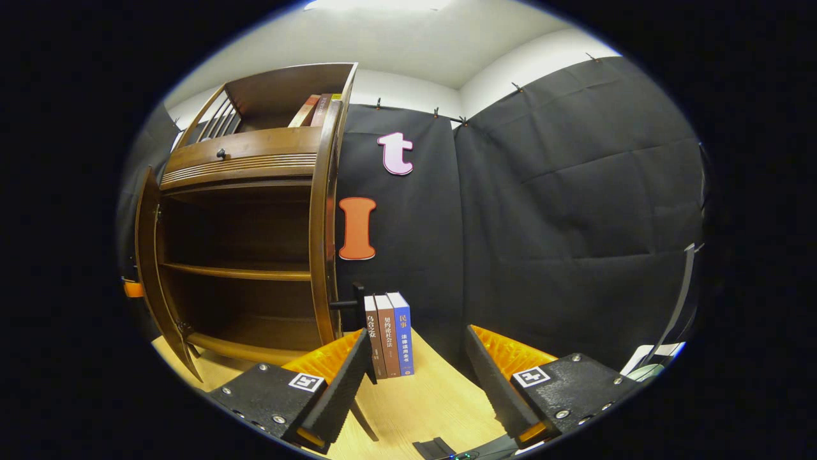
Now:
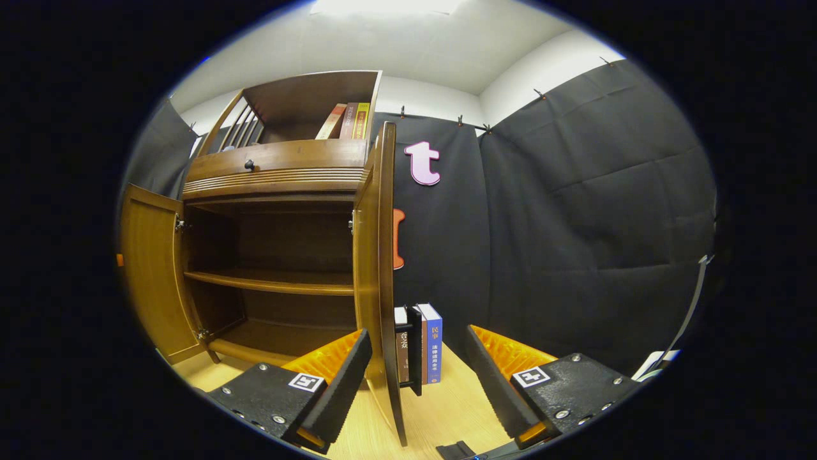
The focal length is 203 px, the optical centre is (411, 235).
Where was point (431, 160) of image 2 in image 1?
[404, 150]
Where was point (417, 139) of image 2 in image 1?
[390, 130]
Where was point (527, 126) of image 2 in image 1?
[502, 117]
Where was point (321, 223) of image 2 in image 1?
[291, 213]
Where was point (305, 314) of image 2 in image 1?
[278, 305]
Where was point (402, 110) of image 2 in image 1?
[378, 102]
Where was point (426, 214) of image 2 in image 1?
[398, 204]
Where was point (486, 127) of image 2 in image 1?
[461, 119]
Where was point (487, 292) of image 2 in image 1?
[461, 282]
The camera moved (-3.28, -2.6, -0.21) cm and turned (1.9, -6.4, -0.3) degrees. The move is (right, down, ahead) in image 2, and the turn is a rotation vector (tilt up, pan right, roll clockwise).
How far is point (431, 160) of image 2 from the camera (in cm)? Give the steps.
Match in image 1: (404, 150)
Lens distortion: too large to triangulate
Depth ≈ 110.8 cm
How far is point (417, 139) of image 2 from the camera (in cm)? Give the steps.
Match in image 1: (390, 130)
Lens distortion: too large to triangulate
Depth ≈ 111.5 cm
